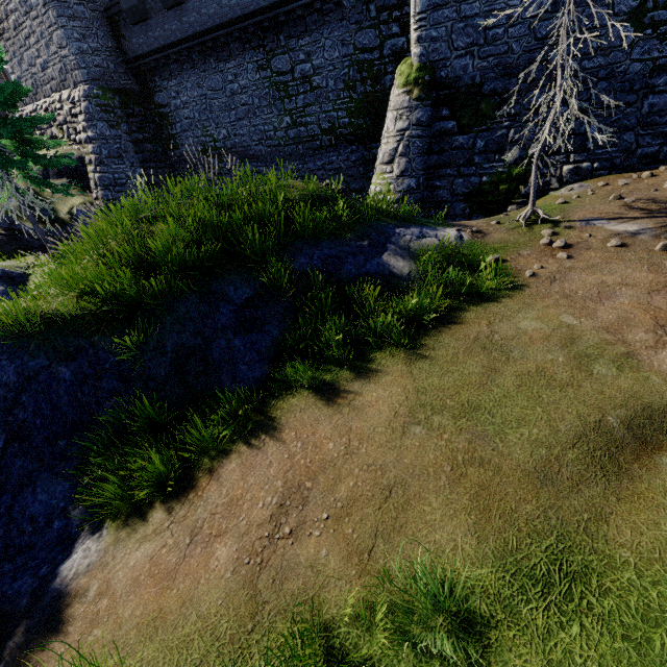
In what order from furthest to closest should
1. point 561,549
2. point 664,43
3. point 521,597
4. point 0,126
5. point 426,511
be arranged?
1. point 0,126
2. point 664,43
3. point 426,511
4. point 561,549
5. point 521,597

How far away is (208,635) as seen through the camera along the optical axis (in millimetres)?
3688

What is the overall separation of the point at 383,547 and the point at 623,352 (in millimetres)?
4920

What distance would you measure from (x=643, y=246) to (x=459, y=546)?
8354 mm

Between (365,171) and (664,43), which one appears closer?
(664,43)

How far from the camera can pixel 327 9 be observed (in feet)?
51.8

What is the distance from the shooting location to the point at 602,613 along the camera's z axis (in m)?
3.10

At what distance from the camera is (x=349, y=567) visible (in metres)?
3.97

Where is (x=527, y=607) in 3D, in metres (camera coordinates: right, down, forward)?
(1.89, 2.66, 3.24)

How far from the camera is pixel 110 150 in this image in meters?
20.9

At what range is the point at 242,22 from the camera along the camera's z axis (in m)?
17.4

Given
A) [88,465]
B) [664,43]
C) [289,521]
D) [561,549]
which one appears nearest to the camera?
[561,549]

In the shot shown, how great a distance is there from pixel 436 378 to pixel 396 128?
11.5 m

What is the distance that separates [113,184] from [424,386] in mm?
24282

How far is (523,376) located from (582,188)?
10045 mm

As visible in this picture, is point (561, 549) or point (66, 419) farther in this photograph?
point (66, 419)

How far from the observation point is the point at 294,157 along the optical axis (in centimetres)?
2039

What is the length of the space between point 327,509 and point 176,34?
85.1ft

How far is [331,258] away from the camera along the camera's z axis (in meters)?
8.15

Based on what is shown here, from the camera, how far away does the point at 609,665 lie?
278 cm

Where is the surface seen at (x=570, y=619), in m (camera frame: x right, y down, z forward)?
(2.21, 2.67, 3.11)

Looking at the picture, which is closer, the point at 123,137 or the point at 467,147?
the point at 467,147

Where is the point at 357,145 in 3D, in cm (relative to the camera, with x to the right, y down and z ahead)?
(135, -1036, 1836)
